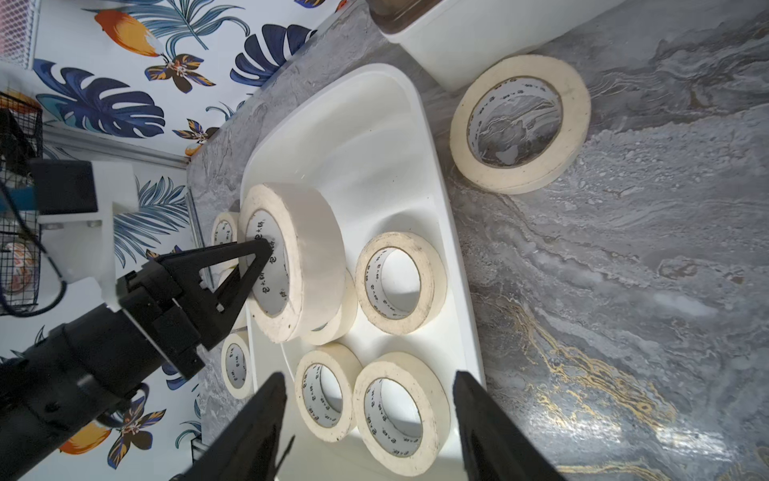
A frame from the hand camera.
1. to reach the roll @ (530, 91) do the jaws go right? Answer in JSON.
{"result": true}
2. If the end effector travels 6.9 inches straight along where it's pointed, does it stop short of the roll @ (530, 91)? Answer in JSON.
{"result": true}
